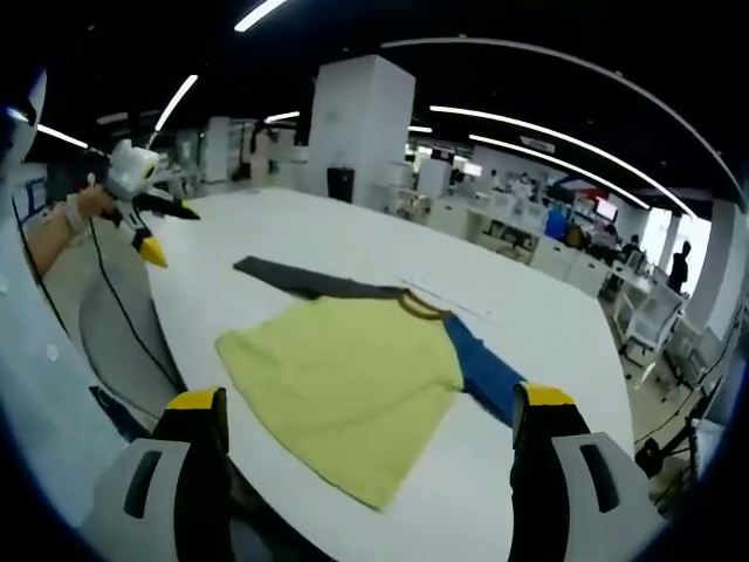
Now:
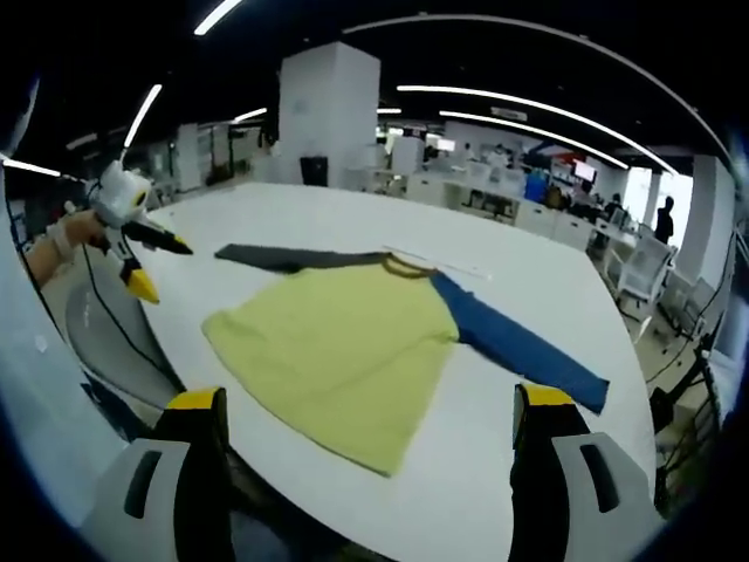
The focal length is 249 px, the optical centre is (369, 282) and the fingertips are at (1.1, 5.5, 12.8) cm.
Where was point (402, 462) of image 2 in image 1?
[393, 500]
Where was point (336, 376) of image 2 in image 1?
[342, 412]
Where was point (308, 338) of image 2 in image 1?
[319, 372]
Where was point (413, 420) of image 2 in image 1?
[408, 463]
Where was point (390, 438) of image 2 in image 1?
[384, 477]
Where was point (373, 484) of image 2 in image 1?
[365, 516]
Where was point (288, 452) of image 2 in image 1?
[288, 477]
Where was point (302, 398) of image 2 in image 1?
[307, 429]
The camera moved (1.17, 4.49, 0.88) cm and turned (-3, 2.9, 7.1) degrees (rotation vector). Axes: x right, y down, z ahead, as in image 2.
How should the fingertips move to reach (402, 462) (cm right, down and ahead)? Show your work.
In image 1: (393, 500)
Lens distortion: too large to triangulate
Depth by eye: about 20.6 cm
Right of the camera: about 3.4 cm
Down from the camera: about 18.7 cm
From the fingertips = (right, down, depth) - fingertips = (3.4, 18.7, 20.6) - (1.1, 5.5, 12.8) = (2.3, 13.2, 7.8) cm
Is that point where the fingertips would close? no
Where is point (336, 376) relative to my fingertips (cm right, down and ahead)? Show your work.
In image 1: (342, 412)
Lens distortion: too large to triangulate
Depth by eye: about 30.6 cm
Right of the camera: about -4.3 cm
Down from the camera: about 12.3 cm
From the fingertips = (right, down, depth) - fingertips = (-4.3, 12.3, 30.6) - (1.1, 5.5, 12.8) = (-5.4, 6.8, 17.8) cm
Is that point where the fingertips would close? no
